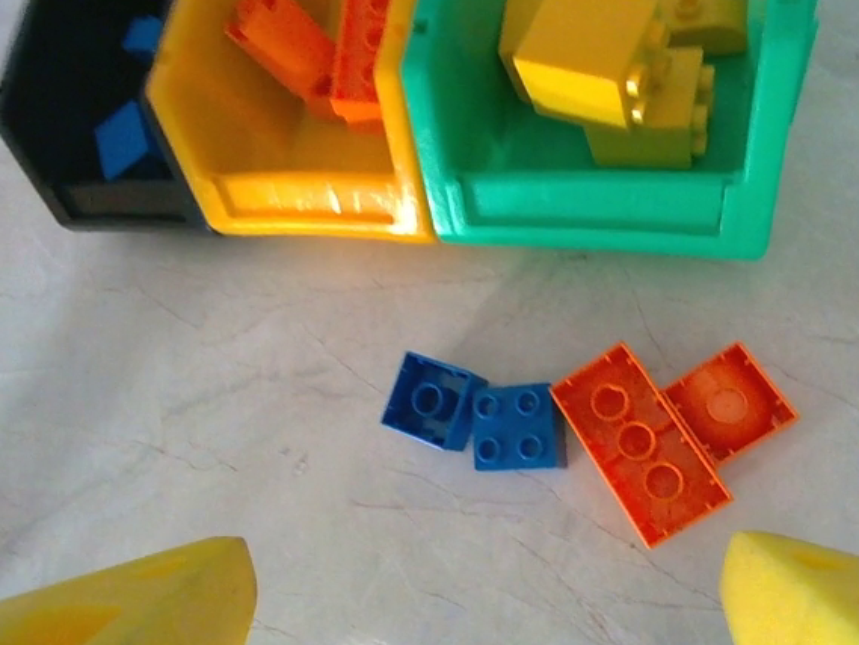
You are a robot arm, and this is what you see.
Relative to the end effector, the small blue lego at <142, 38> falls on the left.
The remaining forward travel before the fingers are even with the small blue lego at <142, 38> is 31 cm.
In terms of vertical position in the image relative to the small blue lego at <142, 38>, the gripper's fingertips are further down.
